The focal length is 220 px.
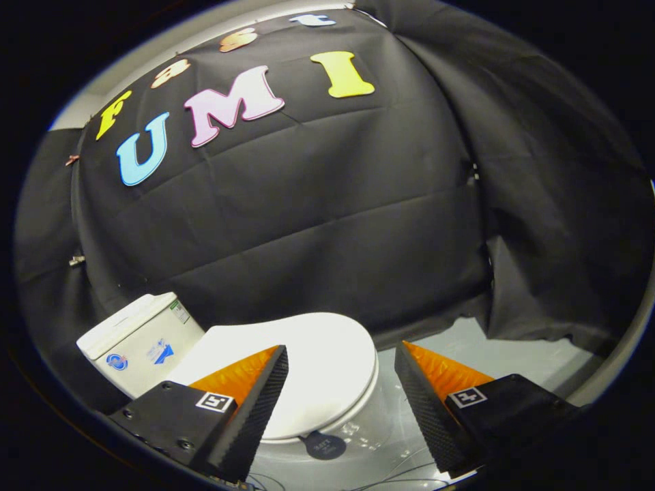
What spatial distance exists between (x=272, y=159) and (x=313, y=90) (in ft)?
1.100

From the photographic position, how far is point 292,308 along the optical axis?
0.761 m

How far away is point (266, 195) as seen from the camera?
0.679 metres

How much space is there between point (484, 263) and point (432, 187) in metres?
0.431

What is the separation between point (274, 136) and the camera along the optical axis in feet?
2.094

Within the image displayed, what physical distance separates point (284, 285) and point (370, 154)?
0.574 meters

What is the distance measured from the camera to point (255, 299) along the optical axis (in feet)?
2.454

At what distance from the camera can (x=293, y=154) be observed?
65.4cm

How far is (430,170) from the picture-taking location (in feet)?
2.202

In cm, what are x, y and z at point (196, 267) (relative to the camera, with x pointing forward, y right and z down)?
(71.6, -48.2, 8.7)

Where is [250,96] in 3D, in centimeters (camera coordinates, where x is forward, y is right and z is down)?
(59.2, -28.6, -61.5)

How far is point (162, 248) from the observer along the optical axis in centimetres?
69.5

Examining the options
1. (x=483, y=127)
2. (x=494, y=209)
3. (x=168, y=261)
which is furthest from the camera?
(x=168, y=261)

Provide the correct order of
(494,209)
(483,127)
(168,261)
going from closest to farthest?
(483,127), (494,209), (168,261)

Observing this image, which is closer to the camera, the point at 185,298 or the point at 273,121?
the point at 273,121

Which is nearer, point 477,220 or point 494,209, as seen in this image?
point 494,209

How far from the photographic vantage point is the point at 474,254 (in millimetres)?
750

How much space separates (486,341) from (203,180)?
1.212 m

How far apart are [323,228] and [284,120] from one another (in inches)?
17.55

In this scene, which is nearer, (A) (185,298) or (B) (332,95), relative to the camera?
(B) (332,95)

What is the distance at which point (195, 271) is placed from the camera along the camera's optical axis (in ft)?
2.358

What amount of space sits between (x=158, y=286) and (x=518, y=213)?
1396 mm

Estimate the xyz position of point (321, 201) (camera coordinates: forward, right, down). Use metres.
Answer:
(0.689, -0.019, -0.158)
